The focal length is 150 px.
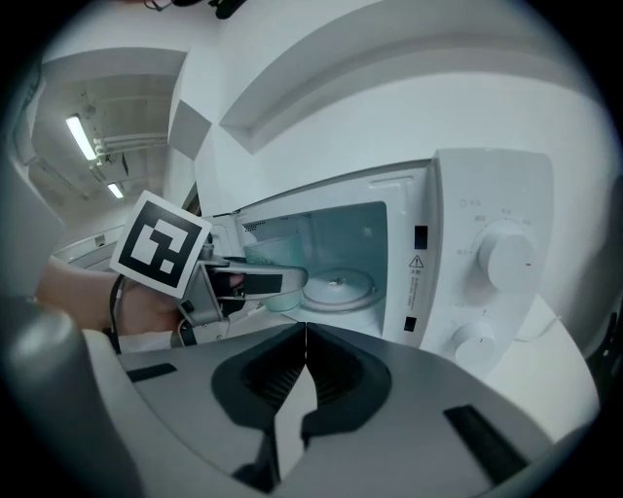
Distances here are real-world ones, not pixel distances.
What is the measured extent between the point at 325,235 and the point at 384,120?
1.252 feet

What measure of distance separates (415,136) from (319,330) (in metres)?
0.45

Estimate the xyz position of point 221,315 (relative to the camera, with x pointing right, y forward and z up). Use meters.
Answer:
(-0.074, 0.105, -0.055)

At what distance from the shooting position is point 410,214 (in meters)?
0.12

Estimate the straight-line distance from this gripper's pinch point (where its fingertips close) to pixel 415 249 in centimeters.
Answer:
11.9

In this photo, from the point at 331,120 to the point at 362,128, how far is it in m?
0.11

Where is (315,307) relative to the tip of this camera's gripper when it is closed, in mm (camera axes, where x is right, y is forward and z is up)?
(17, 167, -61)

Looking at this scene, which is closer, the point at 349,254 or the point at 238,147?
the point at 349,254

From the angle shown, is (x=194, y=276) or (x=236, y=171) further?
(x=236, y=171)

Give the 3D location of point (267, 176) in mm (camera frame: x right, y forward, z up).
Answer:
(-194, 601, 324)

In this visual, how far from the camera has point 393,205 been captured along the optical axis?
122 mm

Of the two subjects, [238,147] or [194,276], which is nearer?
[194,276]

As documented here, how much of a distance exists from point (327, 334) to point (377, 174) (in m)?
0.14

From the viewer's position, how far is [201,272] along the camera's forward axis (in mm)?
97

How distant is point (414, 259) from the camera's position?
124 mm

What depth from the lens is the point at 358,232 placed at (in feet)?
1.33

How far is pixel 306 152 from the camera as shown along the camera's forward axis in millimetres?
456

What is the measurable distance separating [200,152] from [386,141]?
882mm

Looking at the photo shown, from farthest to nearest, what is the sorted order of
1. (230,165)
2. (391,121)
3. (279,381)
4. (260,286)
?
(230,165)
(391,121)
(260,286)
(279,381)

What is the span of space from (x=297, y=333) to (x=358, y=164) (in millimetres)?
434

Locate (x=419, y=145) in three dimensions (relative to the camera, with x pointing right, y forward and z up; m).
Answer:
(0.265, 0.266, 0.254)

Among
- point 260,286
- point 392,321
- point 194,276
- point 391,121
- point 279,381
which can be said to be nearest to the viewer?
point 279,381

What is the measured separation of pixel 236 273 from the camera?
0.12 meters

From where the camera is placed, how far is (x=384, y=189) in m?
0.12

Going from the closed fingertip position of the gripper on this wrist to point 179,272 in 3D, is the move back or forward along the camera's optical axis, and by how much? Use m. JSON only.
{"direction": "back", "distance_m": 0.023}

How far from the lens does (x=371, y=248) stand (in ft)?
1.28

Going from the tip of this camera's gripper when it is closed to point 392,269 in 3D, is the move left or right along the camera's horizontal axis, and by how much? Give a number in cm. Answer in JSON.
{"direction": "right", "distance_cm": 9.3}
